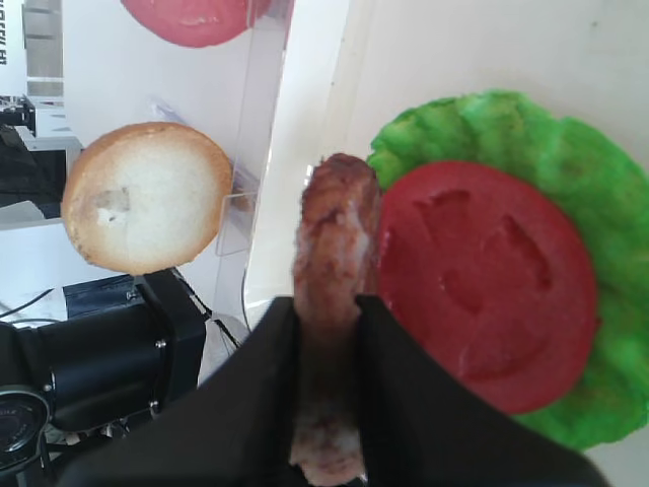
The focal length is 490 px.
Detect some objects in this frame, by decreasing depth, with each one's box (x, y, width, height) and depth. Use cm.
1. clear plastic container: [0, 0, 292, 320], 54.0 cm
2. red tomato slice: [379, 161, 217, 253], 15.1 cm
3. green lettuce leaf: [368, 90, 281, 359], 13.1 cm

